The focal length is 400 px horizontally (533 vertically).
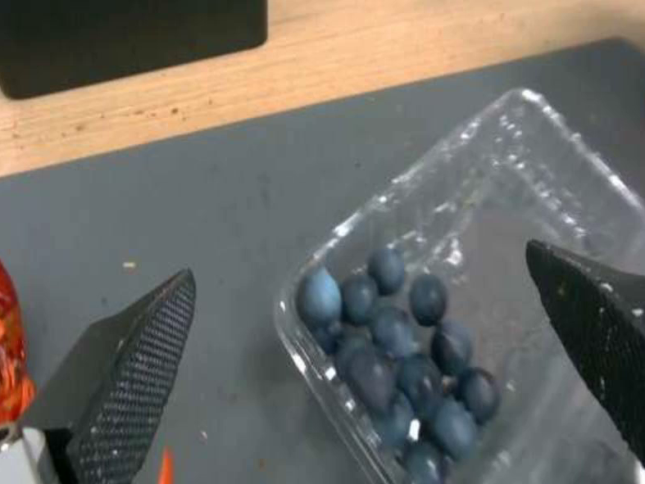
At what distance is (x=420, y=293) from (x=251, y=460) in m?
0.096

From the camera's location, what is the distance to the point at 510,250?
9.81 inches

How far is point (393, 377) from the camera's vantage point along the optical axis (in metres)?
0.165

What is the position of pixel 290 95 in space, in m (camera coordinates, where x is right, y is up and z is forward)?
(-0.028, 0.096, 0.348)

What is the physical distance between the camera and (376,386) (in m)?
0.159

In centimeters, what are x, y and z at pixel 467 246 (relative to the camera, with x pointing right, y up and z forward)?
(9.2, -0.2, 25.0)

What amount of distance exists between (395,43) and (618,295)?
0.362 m

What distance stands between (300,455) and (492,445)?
8.8 centimetres

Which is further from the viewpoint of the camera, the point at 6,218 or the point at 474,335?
the point at 6,218

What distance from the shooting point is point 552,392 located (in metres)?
0.197

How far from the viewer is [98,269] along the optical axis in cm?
23.4

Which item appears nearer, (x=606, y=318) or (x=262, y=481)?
(x=606, y=318)

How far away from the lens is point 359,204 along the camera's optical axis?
270 mm

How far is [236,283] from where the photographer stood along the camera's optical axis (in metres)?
0.231

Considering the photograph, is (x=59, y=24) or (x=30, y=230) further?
(x=59, y=24)

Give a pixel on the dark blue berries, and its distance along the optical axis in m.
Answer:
[395,348], 0.174 m

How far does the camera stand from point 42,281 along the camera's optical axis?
8.96 inches
